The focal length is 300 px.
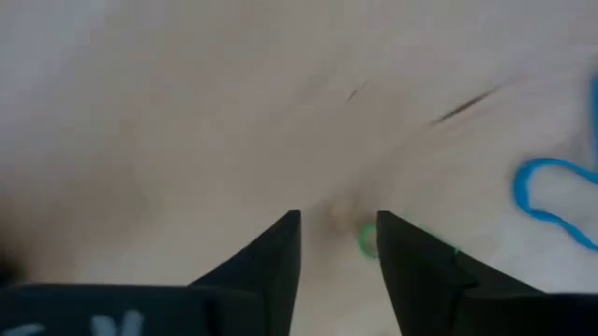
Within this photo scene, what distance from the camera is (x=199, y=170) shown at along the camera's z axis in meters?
0.162

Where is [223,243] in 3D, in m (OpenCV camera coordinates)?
(-0.045, 0.041, 0.173)

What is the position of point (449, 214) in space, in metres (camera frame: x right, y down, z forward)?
(0.078, 0.023, 0.159)

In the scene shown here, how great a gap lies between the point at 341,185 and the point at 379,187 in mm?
19

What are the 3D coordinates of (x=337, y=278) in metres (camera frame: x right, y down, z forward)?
(0.021, 0.062, 0.174)

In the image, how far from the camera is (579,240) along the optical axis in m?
0.158

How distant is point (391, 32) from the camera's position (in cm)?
13.8

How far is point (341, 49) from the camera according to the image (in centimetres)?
14.1

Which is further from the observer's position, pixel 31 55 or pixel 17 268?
pixel 17 268

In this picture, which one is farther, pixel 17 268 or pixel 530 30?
pixel 17 268

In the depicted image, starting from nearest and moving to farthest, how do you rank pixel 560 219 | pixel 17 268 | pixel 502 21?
pixel 502 21 → pixel 560 219 → pixel 17 268

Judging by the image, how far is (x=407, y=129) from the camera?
149mm

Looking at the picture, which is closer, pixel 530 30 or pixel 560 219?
pixel 530 30

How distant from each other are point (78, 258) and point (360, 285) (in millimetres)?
171

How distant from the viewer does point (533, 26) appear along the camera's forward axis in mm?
133

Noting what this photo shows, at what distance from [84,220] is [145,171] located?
52 millimetres

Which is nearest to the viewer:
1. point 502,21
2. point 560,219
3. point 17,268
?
point 502,21

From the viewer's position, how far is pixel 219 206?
0.167 m

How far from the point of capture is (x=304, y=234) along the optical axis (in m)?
0.168

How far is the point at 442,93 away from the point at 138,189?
0.547 feet

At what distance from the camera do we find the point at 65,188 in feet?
0.561

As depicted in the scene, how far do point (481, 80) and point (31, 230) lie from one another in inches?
10.31

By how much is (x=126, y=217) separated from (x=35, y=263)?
7.2cm
